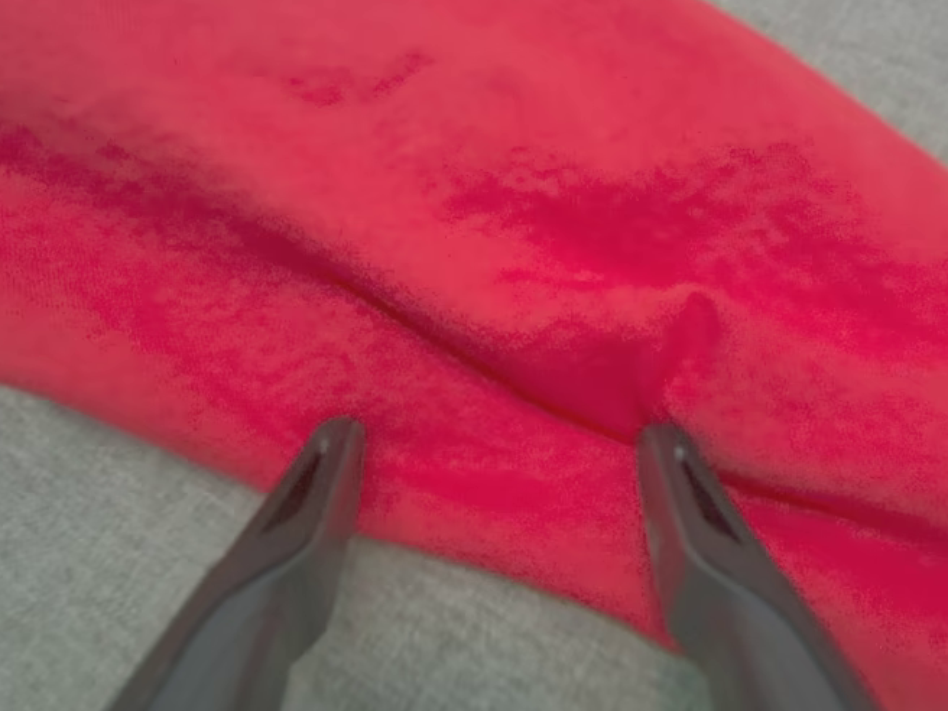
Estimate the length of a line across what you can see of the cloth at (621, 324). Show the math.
Real span ≈ 9.0 cm
Opposite edges: (508, 577), (754, 31)
Span in pixels = √((754 − 508)² + (577 − 31)²) = 599 px
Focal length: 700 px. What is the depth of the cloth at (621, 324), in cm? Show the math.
Distance = focal length × real span ÷ span in pixels = 700 × 9.0 ÷ 599 = 10.5 cm
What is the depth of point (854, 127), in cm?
10.2
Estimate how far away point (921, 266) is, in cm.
10.0
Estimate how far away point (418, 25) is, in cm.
10.9
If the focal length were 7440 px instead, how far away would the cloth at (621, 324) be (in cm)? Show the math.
Distance = focal length × real span ÷ span in pixels = 7440 × 9.0 ÷ 599 = 111.8 cm
